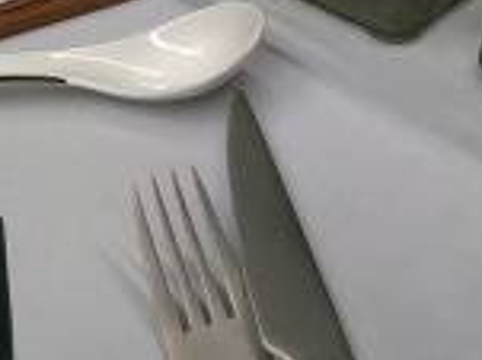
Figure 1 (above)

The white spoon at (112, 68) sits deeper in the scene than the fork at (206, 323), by 2.3 in.
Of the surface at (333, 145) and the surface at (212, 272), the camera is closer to the surface at (212, 272).
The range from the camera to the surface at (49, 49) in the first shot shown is 10.3 in.
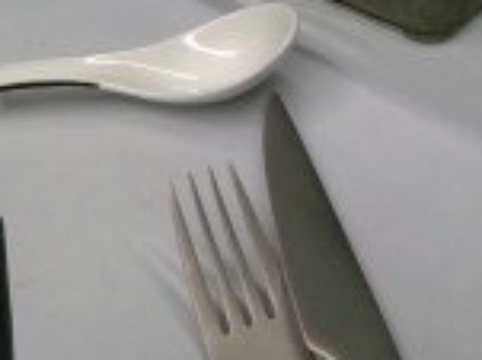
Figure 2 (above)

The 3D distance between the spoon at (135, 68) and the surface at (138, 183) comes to 1.7 in.
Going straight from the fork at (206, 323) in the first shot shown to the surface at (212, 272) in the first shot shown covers 0.6 in.
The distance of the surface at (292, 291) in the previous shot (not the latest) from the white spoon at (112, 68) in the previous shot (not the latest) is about 4.0 in.
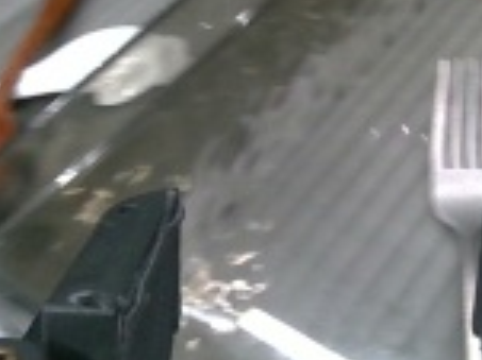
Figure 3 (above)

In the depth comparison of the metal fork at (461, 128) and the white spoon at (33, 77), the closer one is the metal fork.
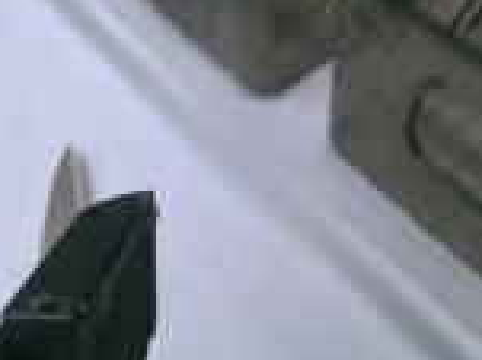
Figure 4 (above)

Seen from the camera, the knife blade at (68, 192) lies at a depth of 9.1 in.
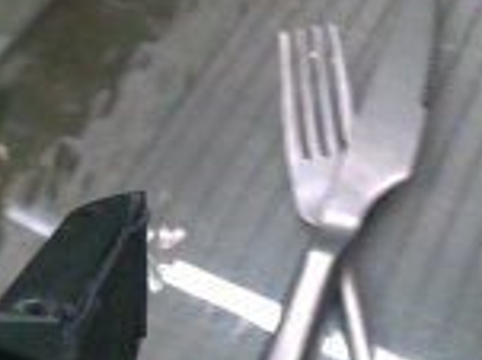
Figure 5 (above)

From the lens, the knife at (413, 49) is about 9.5 in away.
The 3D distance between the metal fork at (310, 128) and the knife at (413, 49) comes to 1.9 in.
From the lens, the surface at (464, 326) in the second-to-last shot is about 7.8 in away.
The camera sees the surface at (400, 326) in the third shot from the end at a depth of 8.7 in.
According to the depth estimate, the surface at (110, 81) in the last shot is 8.1 in from the camera.
